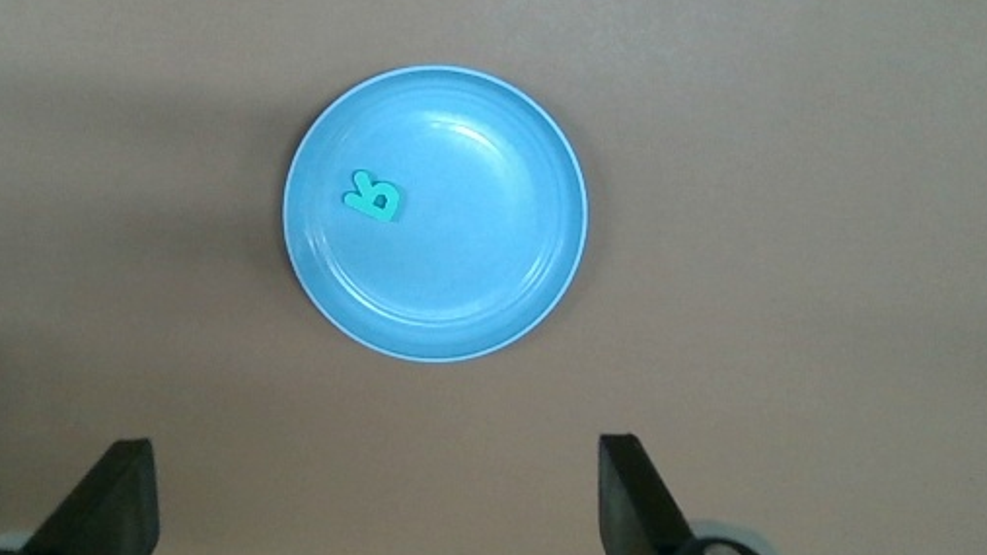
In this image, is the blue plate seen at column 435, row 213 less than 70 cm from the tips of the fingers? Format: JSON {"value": true}
